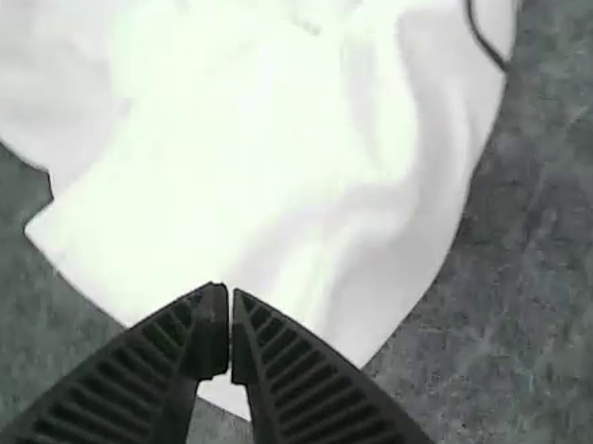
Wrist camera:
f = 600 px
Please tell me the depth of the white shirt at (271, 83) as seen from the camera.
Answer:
It's roughly 0.220m from the lens.
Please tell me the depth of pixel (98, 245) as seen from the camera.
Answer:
It's roughly 0.220m from the lens.
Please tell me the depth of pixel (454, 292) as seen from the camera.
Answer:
It's roughly 0.228m from the lens.
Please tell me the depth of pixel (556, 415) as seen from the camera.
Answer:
It's roughly 0.229m from the lens.
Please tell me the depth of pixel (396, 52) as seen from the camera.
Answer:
It's roughly 0.209m from the lens.
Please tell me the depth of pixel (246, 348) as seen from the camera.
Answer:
It's roughly 0.114m from the lens.
